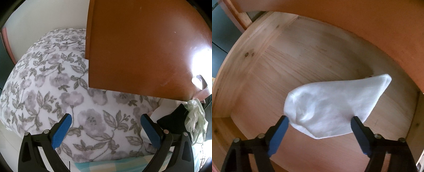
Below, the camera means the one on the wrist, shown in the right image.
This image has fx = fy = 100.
Is it the open drawer near 244,54 or the spot at 339,47 that's farther from the camera? -> the spot at 339,47
The spot at 300,99 is it farther from camera than the spot at 299,42? Write 1 for yes and 0 for no. -> 0
How far from the camera would you say the spot at 320,132 is (millimeters)? -> 122 mm
The spot at 304,43 is how far from the camera (millimeters)? -> 167 mm
Checking: how far is the spot at 304,112 from my camera right now (millimeters)? -> 127 mm
If I'm looking through this camera, how far away is the spot at 294,160 (millimeters)? -> 117 mm
